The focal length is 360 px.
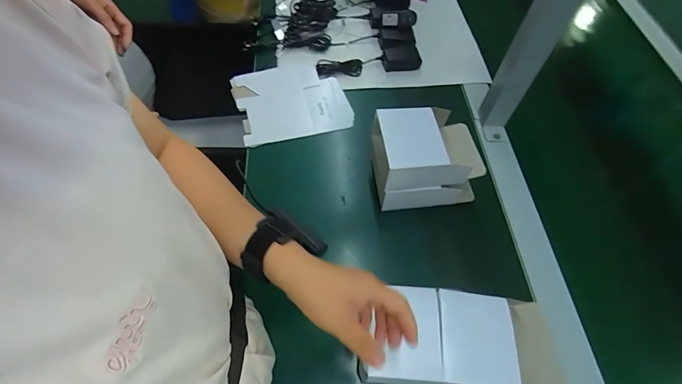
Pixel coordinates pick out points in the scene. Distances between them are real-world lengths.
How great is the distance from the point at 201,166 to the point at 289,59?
411 millimetres

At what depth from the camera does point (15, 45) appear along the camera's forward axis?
0.167m

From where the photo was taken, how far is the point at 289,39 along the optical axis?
0.720m

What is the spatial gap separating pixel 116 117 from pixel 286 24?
622 mm

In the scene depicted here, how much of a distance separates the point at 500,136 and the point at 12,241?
0.641 metres

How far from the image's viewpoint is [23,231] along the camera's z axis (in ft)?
0.482

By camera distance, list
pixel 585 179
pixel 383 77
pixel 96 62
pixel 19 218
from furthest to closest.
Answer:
1. pixel 585 179
2. pixel 383 77
3. pixel 96 62
4. pixel 19 218

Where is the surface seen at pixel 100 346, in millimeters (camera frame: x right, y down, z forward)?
(-113, 72, 169)

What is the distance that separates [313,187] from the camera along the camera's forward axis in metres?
0.663

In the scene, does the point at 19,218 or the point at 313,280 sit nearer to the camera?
the point at 19,218

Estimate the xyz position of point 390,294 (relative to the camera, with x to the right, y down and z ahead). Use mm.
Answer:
(43, 90, 316)

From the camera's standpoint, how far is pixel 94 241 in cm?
16.8

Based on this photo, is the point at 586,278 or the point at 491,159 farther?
the point at 586,278

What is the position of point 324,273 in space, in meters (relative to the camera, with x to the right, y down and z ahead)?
(-0.014, 0.071, 0.313)

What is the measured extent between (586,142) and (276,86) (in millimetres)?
645

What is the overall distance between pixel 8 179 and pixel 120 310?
7.5cm

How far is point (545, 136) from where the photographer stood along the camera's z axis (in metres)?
0.762

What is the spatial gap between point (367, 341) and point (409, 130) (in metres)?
0.304

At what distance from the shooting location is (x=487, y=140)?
0.628m

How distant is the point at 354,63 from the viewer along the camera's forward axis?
684mm

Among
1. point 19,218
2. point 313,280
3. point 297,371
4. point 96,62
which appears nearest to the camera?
point 19,218

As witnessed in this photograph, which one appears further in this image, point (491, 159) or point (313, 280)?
point (491, 159)

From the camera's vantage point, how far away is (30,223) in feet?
0.490
